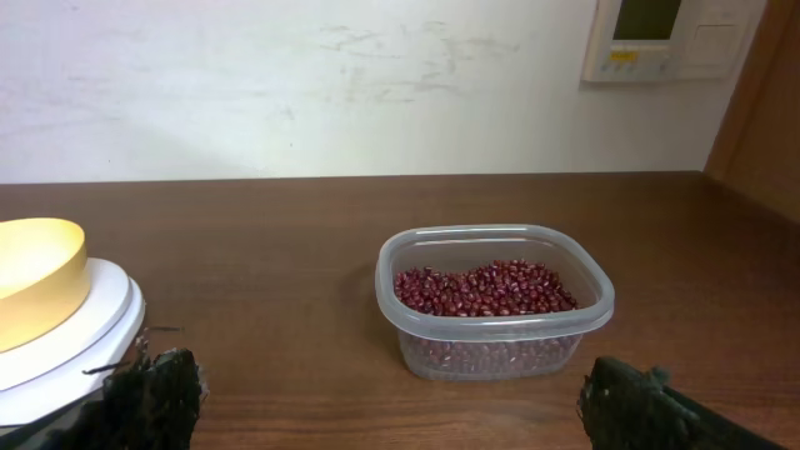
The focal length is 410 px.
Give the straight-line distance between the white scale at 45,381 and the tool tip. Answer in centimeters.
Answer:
29.4
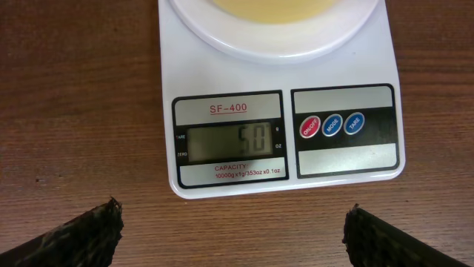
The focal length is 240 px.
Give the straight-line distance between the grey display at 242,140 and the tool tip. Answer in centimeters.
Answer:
6.2
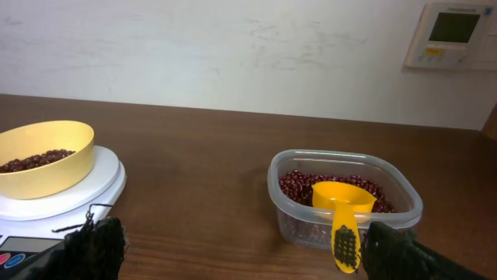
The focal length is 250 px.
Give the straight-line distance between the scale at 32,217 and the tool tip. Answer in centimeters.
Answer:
29.3
